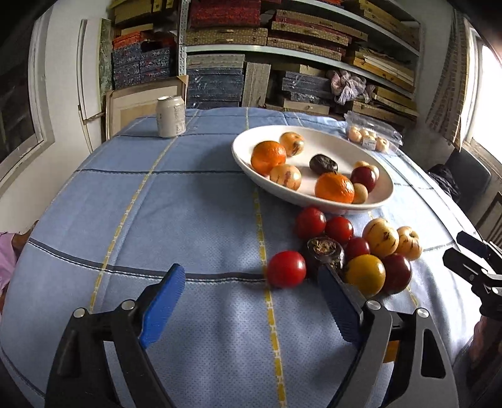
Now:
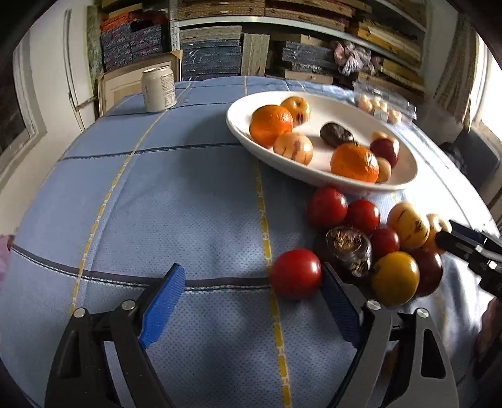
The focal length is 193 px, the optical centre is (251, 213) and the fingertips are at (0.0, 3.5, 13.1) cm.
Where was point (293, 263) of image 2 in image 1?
[283, 261]
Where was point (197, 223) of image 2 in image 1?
[209, 233]
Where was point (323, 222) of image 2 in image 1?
[306, 233]
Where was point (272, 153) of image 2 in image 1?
[268, 180]
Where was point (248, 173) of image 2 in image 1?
[248, 195]
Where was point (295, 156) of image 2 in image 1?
[286, 183]
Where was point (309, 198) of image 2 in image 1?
[297, 215]
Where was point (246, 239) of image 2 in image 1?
[246, 245]
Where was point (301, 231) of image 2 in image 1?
[290, 240]
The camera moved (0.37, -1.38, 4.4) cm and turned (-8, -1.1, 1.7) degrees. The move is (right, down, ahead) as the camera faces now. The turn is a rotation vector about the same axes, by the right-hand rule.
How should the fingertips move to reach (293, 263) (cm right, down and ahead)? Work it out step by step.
Same point in image 1: (283, 261)
Lens distortion: small
With the camera's turn undone = (283, 261) rotated by (8, 1.1, -1.7) degrees = (287, 232)
Parallax in y = 232 - 263 = -31 px
Pixels from centre = 232 - 213 = 19 px
Depth = (focal length * move down - pixels from centre * move ahead) / parallax = (193 * (-1.38) - 19 * 4.4) / (-31) = (-266.34 - 83.6) / (-31) = -349.94 / (-31) = 11.3 cm
Right of the camera = (x - centre x) * depth / focal length = (293 - 251) * 11.3 / 193 = 2.5 cm
Down from the camera = (y - centre y) * depth / focal length = (263 - 213) * 11.3 / 193 = 2.9 cm
Offset = (right, down, depth) - fingertips = (2.5, 2.9, 11.3) - (0.0, 3.5, 13.1) = (2.5, -0.6, -1.8) cm
Between the fingers? maybe
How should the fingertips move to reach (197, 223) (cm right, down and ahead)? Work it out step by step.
Same point in image 1: (209, 233)
Lens distortion: small
With the camera's turn undone = (209, 233) rotated by (8, 1.1, -1.7) degrees = (213, 207)
Parallax in x = 213 - 197 = 16 px
Pixels from centre = 213 - 251 = -38 px
Depth = (focal length * move right - pixels from centre * move ahead) / parallax = (193 * 0.37 - (-38) * 4.4) / 16 = (71.41 - (-167.2)) / 16 = 238.61 / 16 = 14.9 cm
Right of the camera = (x - centre x) * depth / focal length = (197 - 251) * 14.9 / 193 = -4.2 cm
Down from the camera = (y - centre y) * depth / focal length = (223 - 213) * 14.9 / 193 = 0.8 cm
Offset = (right, down, depth) - fingertips = (-4.2, 0.8, 14.9) - (0.0, 3.5, 13.1) = (-4.2, -2.7, 1.8) cm
Between the fingers? no
